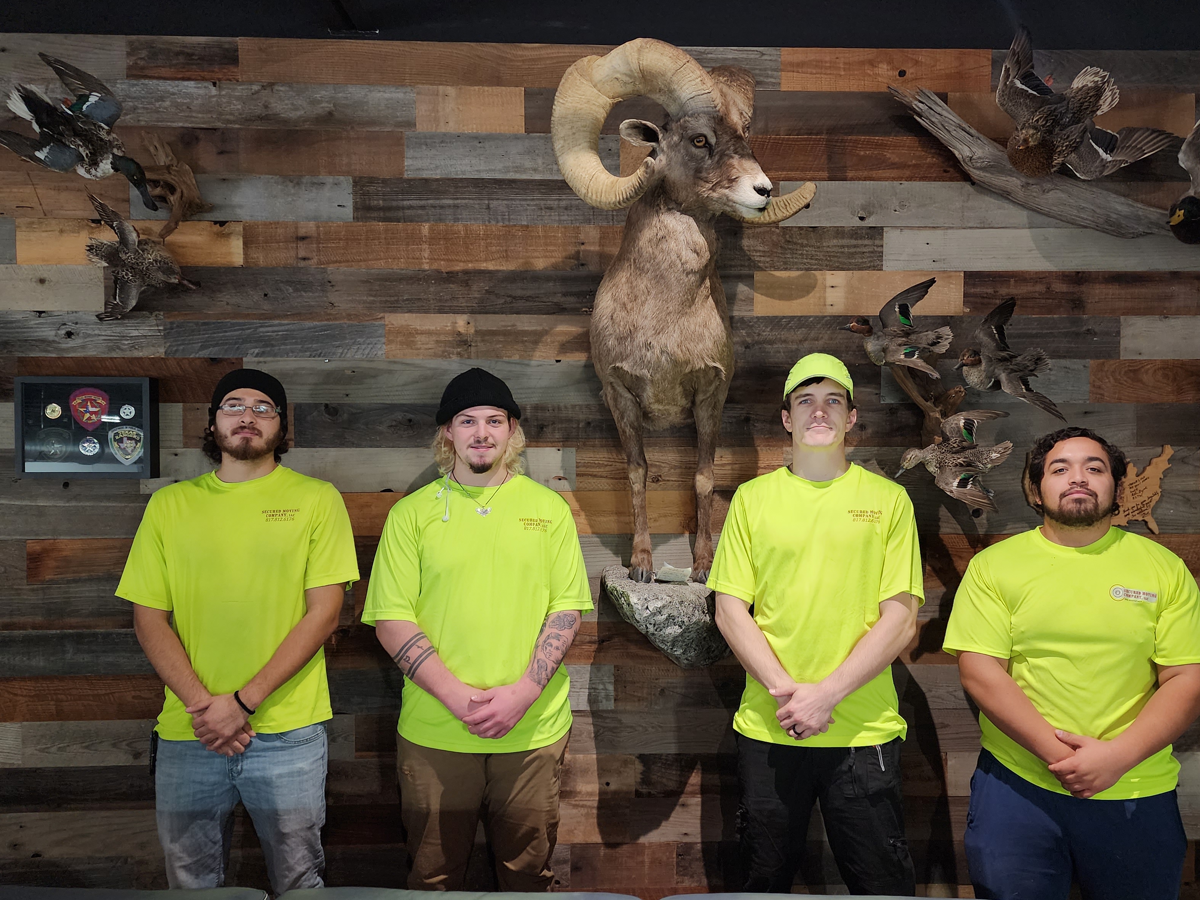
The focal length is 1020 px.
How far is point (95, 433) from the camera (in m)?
2.801
